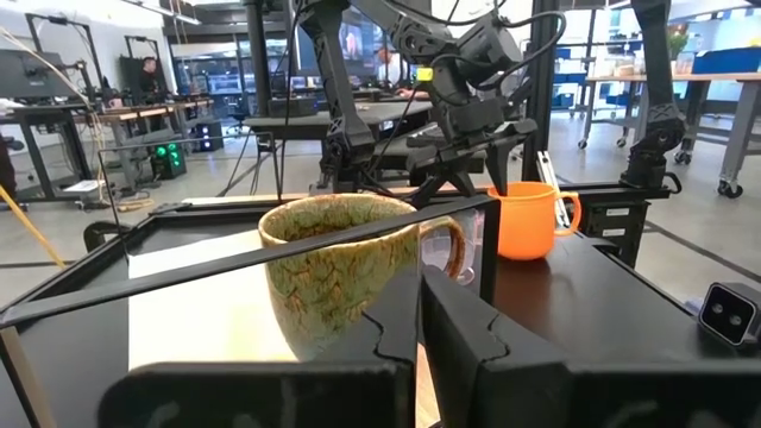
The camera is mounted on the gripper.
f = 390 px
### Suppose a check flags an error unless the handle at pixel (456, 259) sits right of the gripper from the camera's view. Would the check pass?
yes

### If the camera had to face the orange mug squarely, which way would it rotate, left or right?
right

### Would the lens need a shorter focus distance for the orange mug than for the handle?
no

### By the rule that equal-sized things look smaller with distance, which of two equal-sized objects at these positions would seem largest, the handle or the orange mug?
the handle

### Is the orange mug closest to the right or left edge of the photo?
right

